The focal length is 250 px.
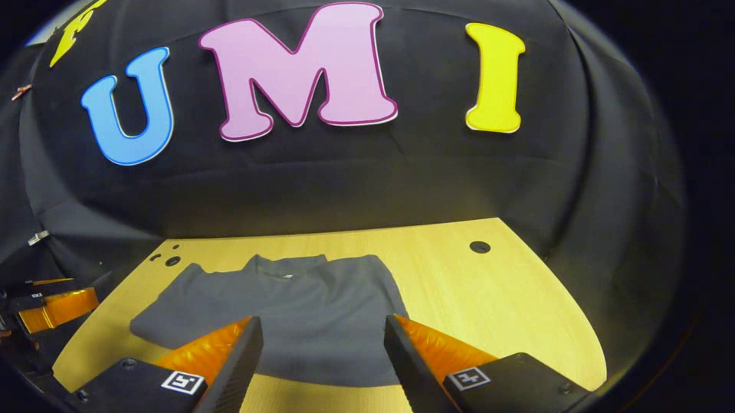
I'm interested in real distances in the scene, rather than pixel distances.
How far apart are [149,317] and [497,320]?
665mm

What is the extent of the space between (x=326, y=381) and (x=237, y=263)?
409 mm

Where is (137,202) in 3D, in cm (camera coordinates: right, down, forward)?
(-65.4, -2.3, 48.0)

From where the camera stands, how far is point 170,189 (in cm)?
48.5

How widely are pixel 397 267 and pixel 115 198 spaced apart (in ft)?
2.76

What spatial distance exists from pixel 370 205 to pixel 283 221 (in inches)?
9.01

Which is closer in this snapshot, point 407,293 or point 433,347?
point 433,347

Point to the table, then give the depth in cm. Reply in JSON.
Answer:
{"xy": [503, 303], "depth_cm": 38.2}

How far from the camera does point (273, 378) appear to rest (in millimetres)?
247

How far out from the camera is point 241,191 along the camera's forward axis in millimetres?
533

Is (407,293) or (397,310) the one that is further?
(407,293)

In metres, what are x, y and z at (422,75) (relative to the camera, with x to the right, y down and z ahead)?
(0.124, -0.294, 0.422)

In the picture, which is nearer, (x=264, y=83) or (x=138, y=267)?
(x=264, y=83)

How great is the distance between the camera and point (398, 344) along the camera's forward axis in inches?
4.38

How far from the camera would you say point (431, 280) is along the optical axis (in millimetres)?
473

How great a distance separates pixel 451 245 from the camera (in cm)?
58.2

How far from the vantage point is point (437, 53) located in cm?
39.5

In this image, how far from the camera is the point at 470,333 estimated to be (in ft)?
1.08
